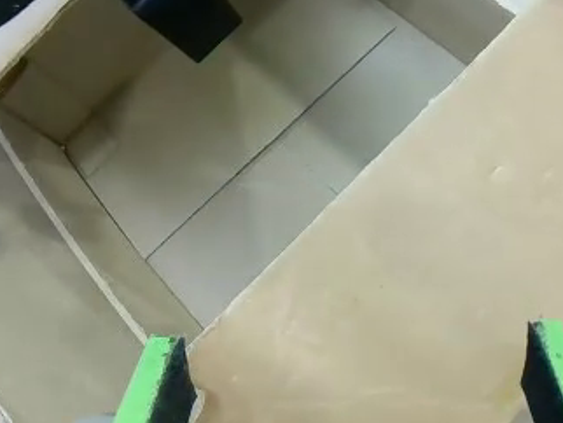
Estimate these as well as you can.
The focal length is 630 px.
The distance between the lens and the point at (x=539, y=343) is 125 mm.
The range from the camera to the point at (x=401, y=287) is 238 mm.
The point at (x=226, y=138) sits 434 mm from the camera.
